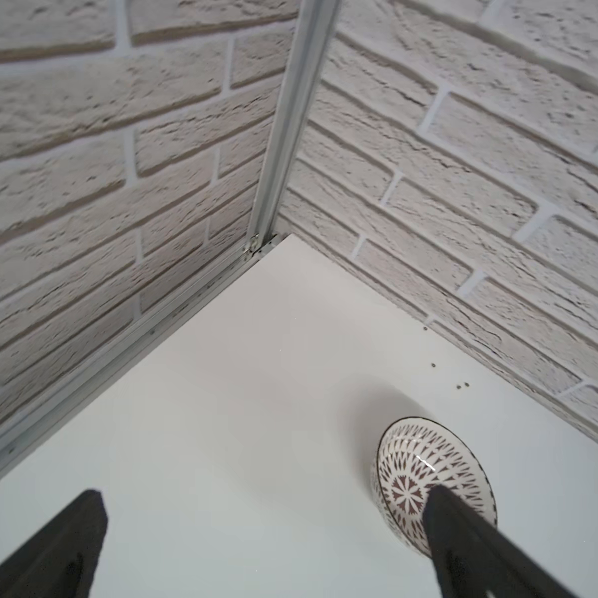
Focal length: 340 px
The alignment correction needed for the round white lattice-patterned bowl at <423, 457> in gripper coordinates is 16 centimetres right and 20 centimetres down.
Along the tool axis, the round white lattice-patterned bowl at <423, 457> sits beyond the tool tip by 18 centimetres.
